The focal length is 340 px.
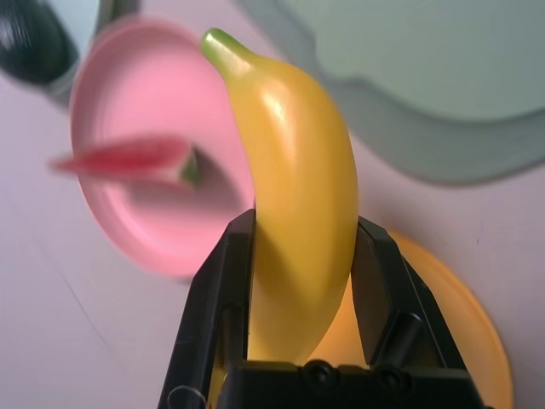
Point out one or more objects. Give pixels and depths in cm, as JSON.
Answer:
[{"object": "curved yellow toy banana", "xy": [298, 214], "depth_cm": 10.8}]

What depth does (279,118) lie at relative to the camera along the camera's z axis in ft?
0.349

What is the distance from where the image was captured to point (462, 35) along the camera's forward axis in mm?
160

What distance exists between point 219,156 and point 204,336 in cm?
17.6

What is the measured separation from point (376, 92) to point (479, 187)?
7.3 cm

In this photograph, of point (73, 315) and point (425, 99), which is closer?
point (425, 99)

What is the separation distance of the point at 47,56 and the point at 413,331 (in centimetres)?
34.9

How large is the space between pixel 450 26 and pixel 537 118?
0.194ft

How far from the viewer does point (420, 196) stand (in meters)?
0.184

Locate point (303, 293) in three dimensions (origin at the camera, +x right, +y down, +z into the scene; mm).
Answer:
(11, 30, 114)

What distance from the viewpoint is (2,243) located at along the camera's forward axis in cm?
41.8

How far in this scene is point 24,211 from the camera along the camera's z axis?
379 mm

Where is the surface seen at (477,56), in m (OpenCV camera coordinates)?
(0.098, -0.071, 0.159)

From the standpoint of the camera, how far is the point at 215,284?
3.52 inches

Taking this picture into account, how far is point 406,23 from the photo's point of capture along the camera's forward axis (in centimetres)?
17.1

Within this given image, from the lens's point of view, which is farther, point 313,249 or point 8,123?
point 8,123

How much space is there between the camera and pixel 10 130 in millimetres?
363

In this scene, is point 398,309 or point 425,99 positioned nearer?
point 398,309
